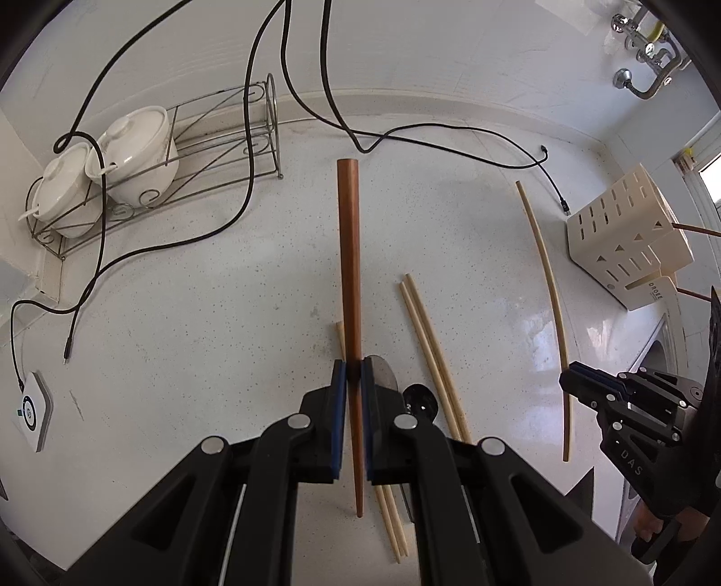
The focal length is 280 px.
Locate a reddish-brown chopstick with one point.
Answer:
[349, 252]

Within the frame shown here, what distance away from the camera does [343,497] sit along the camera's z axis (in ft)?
0.612

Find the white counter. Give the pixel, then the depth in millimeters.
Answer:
[203, 315], 210 millimeters

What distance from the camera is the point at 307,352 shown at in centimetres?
21.6

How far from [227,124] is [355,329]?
0.298 metres

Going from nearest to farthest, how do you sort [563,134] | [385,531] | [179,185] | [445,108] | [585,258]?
[385,531], [179,185], [585,258], [445,108], [563,134]

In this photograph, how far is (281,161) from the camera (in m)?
0.264

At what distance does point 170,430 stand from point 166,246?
16.8 cm

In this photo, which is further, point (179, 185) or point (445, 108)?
point (445, 108)

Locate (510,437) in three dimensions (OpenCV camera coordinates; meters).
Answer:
(0.152, 0.133, 0.220)

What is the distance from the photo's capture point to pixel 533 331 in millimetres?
254

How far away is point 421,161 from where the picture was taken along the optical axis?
0.963 ft

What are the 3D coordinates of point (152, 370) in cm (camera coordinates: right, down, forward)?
(-17.7, 6.0, 18.9)

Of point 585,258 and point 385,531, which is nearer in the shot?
point 385,531

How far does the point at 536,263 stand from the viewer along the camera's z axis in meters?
0.280

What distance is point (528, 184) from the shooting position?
321 mm

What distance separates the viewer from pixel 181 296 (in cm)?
21.1

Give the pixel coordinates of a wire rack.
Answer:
(225, 148)

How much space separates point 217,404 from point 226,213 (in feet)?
0.573

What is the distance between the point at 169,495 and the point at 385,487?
19.4 centimetres
